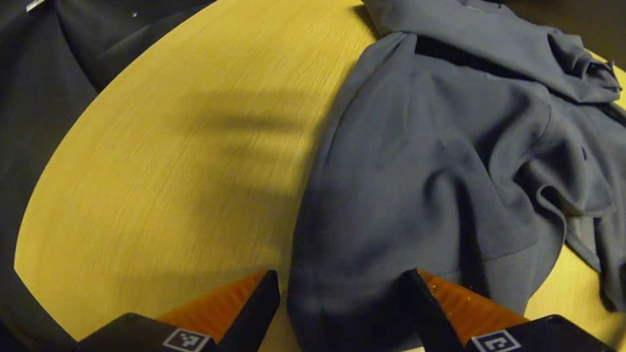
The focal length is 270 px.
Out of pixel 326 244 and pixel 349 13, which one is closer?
pixel 326 244

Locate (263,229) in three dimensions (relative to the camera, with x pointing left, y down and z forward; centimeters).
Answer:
(3.1, 3.7, 16.0)

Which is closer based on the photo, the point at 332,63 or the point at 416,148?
the point at 416,148

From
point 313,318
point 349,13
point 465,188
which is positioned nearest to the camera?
point 313,318

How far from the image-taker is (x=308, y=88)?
0.221 m

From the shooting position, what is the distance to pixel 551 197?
132 millimetres

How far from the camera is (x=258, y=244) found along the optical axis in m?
0.155

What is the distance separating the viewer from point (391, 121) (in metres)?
0.174

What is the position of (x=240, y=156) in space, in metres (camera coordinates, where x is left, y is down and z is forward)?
(0.053, -0.016, 0.189)

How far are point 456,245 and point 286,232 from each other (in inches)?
3.97

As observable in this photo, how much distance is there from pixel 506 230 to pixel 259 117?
0.649 feet

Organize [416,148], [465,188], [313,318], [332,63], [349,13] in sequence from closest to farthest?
[313,318], [465,188], [416,148], [332,63], [349,13]

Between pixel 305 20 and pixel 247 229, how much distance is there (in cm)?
29.9

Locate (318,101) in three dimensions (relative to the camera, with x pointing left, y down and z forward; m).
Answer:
(-0.003, -0.069, 0.211)

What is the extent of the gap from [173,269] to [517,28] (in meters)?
0.454

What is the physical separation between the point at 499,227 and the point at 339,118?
0.134m

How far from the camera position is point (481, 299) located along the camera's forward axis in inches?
3.55

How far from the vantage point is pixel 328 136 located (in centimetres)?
18.0

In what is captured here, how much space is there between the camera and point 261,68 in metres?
0.243

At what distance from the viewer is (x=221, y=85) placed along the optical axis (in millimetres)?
235

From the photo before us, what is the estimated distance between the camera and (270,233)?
158mm

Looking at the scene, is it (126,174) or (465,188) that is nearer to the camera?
(465,188)
